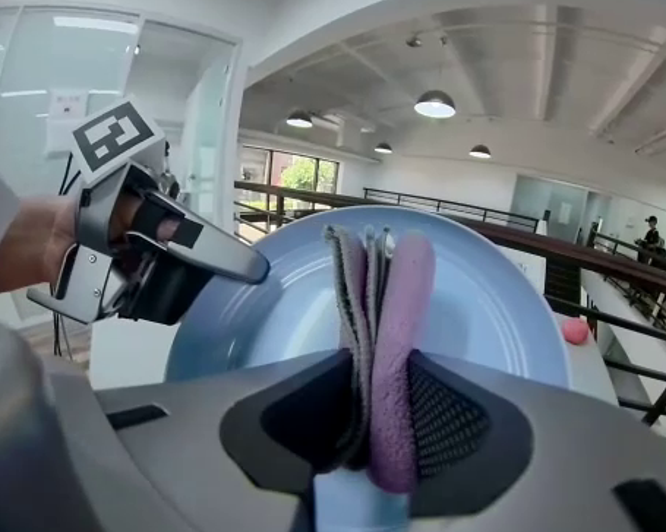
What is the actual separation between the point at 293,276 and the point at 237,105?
2.47m

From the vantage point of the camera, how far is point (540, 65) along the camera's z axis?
172.9 cm

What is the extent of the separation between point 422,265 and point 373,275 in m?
0.03

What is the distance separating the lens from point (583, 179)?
2.94 metres

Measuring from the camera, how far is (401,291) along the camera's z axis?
0.10 m

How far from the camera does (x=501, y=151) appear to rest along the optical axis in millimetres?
4151

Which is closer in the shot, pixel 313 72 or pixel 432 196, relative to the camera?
pixel 313 72

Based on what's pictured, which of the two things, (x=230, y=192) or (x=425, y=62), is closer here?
(x=230, y=192)

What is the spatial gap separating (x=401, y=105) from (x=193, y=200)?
526.7cm

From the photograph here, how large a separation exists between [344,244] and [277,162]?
5985 mm

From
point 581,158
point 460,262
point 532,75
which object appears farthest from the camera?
point 581,158

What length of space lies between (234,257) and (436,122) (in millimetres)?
6834

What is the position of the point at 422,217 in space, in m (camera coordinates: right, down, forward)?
(0.069, -0.038, 0.160)

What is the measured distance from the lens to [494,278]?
131mm

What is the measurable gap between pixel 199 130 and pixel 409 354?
305.1cm

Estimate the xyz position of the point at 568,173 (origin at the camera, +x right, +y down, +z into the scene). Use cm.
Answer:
(562.8, -220.8, 316.6)

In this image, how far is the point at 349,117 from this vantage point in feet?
16.45

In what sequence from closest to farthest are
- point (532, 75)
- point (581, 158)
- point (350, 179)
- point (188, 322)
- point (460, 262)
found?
point (460, 262) → point (188, 322) → point (532, 75) → point (581, 158) → point (350, 179)

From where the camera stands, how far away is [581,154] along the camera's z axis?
108.59 inches

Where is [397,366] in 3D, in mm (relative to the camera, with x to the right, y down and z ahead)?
(29, 48, 98)

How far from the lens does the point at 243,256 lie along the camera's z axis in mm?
171

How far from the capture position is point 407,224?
17.8 centimetres

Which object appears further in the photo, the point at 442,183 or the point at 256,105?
the point at 442,183
